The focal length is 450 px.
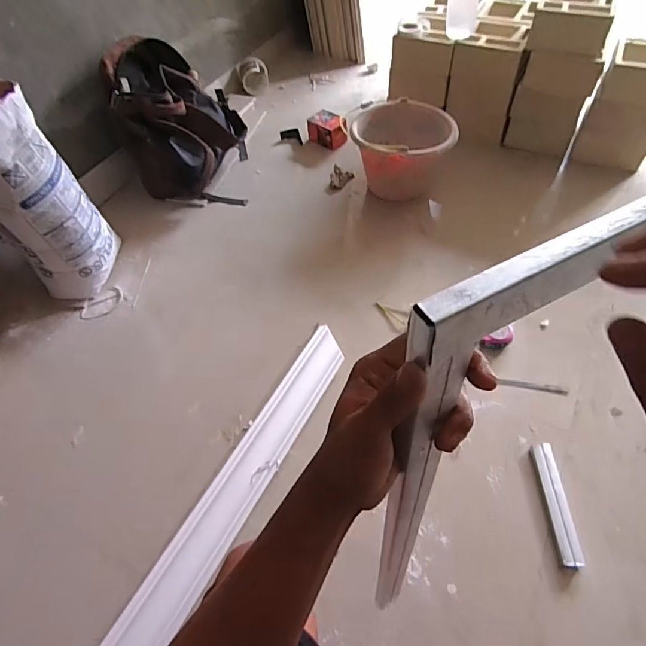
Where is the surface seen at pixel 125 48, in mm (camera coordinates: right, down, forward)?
(-608, -848, 1376)

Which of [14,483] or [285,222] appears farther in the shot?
[285,222]

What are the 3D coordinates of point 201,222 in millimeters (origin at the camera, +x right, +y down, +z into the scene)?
(-392, -324, 1442)

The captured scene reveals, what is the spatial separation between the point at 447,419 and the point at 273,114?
188.3 cm

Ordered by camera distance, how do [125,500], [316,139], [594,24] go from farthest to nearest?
1. [316,139]
2. [594,24]
3. [125,500]

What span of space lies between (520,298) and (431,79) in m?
1.603

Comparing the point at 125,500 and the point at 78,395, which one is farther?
the point at 78,395

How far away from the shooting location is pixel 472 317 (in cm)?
21.1

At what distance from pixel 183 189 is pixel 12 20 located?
0.573 meters

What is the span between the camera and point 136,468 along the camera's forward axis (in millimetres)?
958

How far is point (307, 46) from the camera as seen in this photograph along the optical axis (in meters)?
2.257

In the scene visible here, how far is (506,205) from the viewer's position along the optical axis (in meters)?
1.716

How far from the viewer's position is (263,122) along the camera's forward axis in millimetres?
1852

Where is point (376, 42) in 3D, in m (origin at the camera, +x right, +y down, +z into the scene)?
(0.251, -1.317, 2.092)

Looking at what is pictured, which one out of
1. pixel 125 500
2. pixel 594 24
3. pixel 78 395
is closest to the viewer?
pixel 125 500

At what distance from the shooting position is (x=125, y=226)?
144.4cm

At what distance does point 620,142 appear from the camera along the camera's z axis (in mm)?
1422

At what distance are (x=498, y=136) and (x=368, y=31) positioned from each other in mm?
930

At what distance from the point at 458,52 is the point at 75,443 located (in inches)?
63.30

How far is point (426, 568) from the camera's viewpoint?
771 mm

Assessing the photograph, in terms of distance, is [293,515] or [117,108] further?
[117,108]

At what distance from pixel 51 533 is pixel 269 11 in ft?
7.249

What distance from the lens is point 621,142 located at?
55.86 inches
